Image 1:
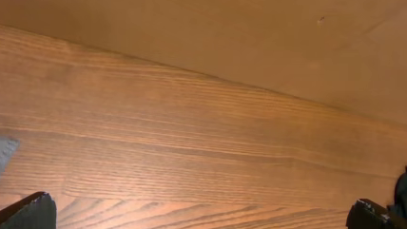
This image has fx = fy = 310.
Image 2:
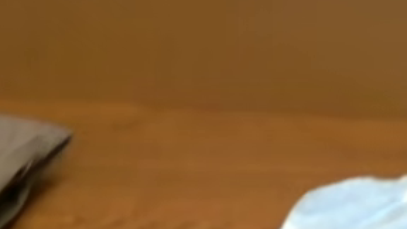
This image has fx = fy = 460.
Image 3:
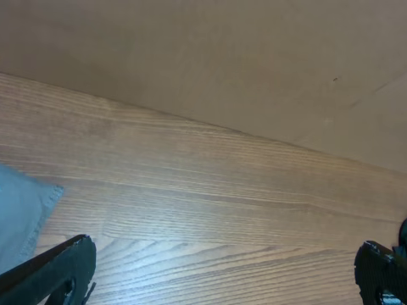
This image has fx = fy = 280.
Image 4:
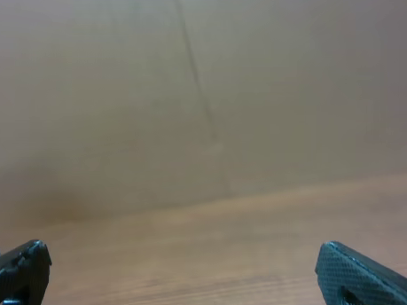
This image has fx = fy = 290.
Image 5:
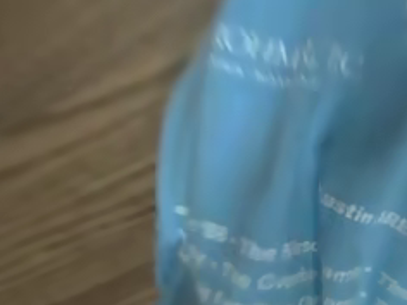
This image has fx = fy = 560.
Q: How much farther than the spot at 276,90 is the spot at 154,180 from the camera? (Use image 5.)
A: roughly 69 millimetres
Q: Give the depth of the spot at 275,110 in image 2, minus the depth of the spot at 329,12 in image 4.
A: 126 millimetres
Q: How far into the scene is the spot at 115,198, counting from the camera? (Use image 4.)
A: roughly 718 millimetres
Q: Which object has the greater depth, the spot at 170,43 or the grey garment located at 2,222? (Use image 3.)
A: the spot at 170,43
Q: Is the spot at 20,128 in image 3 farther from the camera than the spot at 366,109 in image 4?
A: nope
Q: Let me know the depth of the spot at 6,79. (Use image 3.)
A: roughly 478 millimetres
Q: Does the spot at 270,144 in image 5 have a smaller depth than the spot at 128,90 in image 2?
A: yep
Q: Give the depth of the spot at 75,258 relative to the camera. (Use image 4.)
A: roughly 578 millimetres
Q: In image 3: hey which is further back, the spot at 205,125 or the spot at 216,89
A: the spot at 205,125
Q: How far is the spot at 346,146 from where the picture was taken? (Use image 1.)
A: roughly 765 millimetres
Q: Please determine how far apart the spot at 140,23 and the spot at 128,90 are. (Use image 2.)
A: roughly 96 millimetres
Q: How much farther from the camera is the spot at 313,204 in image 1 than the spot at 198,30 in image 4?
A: 94 millimetres
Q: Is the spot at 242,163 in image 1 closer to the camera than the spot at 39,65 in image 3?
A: nope
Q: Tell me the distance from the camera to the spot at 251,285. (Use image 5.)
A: roughly 169 millimetres
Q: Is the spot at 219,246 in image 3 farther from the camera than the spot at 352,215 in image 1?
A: yep
